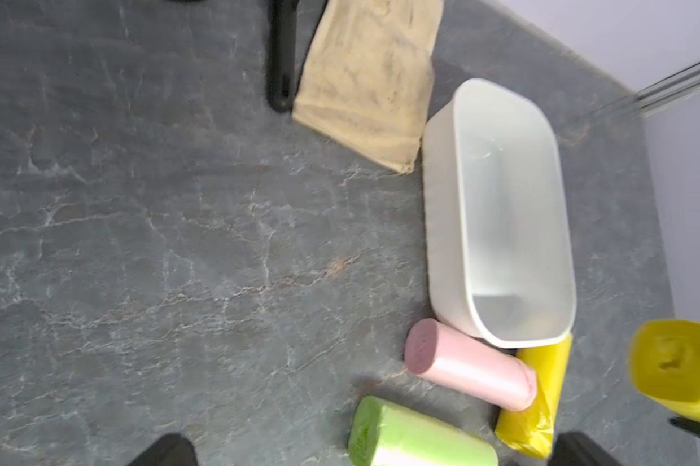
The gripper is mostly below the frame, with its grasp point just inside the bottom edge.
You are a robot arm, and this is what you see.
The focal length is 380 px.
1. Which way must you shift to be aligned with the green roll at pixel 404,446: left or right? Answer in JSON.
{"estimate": "right"}
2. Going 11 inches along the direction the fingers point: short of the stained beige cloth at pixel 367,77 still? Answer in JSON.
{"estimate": true}
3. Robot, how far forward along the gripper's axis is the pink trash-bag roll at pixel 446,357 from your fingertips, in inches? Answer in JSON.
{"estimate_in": 7.2}
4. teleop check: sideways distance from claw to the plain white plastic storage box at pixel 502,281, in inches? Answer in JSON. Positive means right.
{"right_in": 6.3}
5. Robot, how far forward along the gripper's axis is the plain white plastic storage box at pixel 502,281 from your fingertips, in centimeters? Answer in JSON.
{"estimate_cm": 31.1}
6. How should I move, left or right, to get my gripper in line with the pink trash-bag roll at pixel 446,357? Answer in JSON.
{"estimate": "right"}
